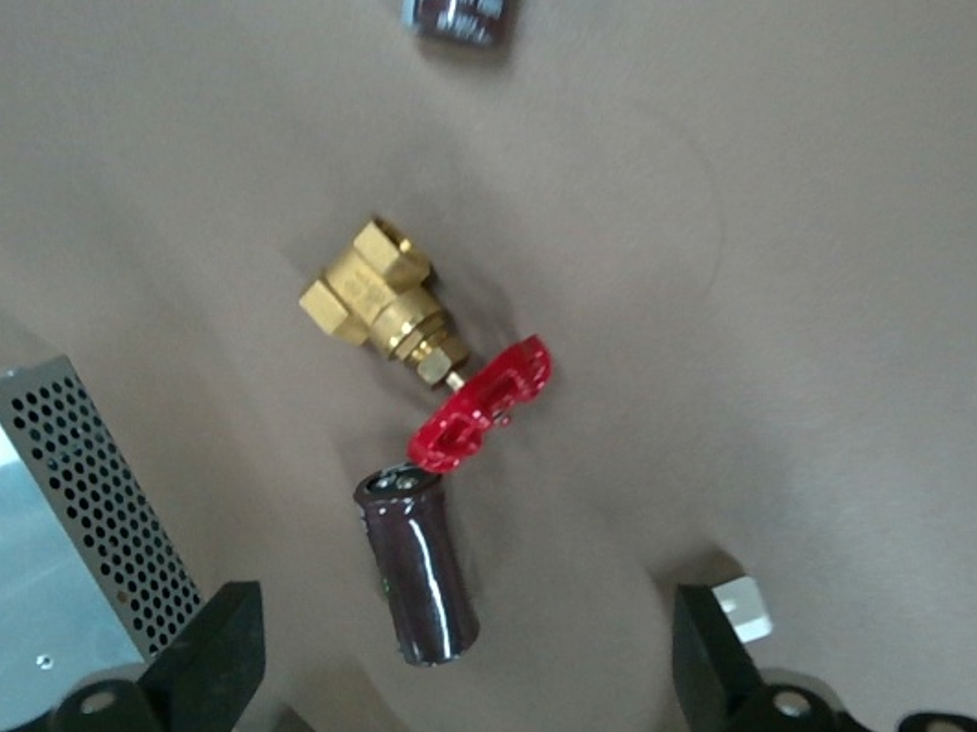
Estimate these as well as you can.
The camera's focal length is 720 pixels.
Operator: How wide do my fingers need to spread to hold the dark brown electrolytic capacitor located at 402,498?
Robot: 1.0 inches
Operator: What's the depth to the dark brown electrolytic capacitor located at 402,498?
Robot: 8.8 inches
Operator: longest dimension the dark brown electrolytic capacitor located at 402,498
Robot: 2.6 inches
